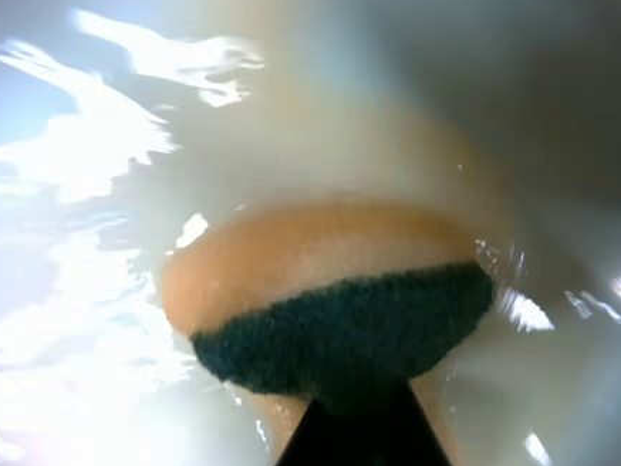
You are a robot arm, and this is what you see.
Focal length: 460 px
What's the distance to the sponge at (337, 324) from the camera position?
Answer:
~0.088 meters.
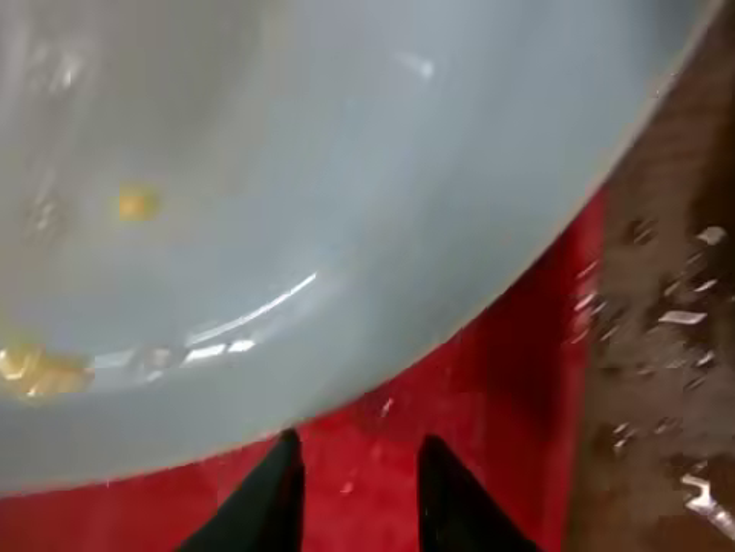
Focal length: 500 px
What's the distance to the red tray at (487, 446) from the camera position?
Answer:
~0.120 meters.
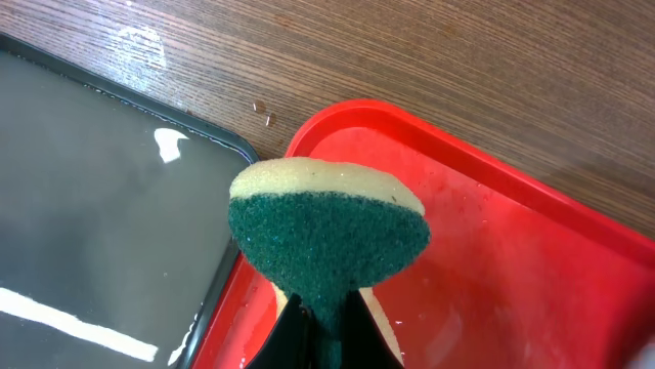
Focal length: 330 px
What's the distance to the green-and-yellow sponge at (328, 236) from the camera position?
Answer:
~0.083 meters.
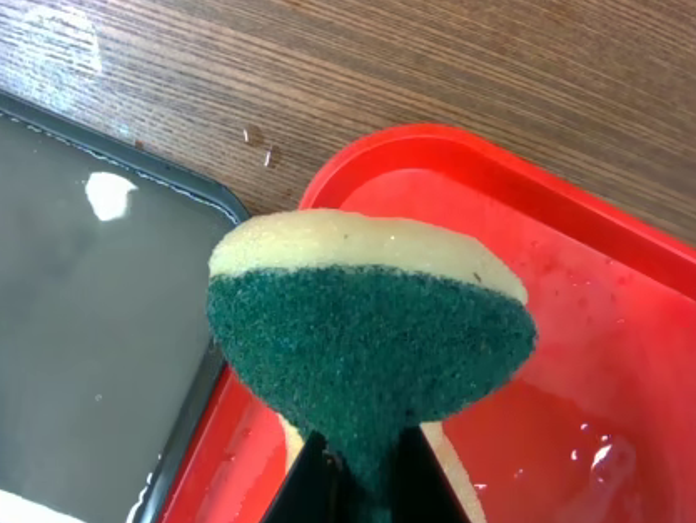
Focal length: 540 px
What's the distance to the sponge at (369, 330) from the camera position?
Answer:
~0.082 meters.
